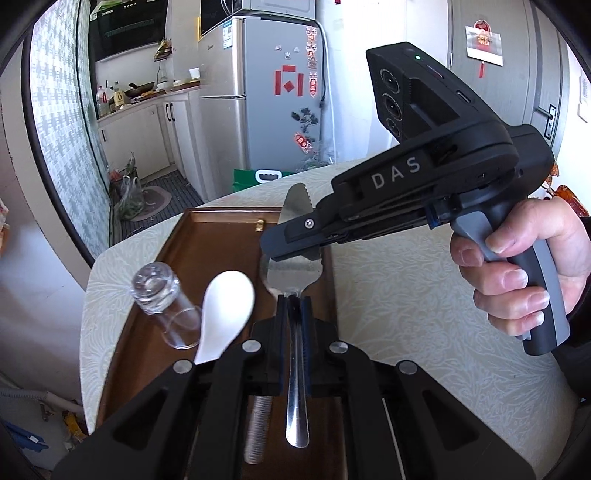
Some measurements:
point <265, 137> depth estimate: 787 mm
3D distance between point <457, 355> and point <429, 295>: 72 mm
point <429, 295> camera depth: 203 mm
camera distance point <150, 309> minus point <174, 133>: -1156 mm
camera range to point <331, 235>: 110 mm
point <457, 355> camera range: 151 mm
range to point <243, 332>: 165 mm
